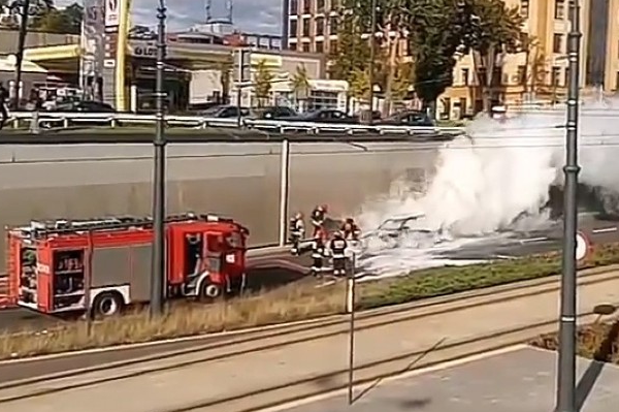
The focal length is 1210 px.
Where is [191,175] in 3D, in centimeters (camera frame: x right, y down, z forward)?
(-425, -112, 4361)

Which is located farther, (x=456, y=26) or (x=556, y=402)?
(x=456, y=26)

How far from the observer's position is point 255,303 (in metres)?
30.0

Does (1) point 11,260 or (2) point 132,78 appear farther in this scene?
(2) point 132,78

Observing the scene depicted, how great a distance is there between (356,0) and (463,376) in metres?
51.3

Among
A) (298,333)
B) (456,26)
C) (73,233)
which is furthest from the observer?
(456,26)

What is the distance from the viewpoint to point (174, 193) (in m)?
43.1

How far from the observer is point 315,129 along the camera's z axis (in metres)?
53.0

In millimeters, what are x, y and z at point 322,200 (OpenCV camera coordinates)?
(514, -205, 47959)

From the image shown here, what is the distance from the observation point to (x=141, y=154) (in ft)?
137

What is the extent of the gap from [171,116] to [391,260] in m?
23.0

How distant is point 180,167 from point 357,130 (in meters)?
13.1

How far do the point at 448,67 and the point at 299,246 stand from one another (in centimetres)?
3605

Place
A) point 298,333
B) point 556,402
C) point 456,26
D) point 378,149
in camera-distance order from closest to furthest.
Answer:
point 556,402 → point 298,333 → point 378,149 → point 456,26

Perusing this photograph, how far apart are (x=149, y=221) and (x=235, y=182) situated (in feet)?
43.7

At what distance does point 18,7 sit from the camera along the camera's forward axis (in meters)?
57.7

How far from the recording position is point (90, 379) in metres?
20.3

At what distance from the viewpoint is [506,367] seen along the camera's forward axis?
21.9 meters

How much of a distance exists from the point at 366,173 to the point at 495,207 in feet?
20.7

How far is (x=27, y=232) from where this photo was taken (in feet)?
97.9

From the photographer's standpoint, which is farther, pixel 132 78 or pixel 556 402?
pixel 132 78

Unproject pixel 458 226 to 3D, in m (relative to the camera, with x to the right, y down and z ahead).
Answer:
(5.49, 0.76, 44.30)

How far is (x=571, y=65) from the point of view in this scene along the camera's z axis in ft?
57.7
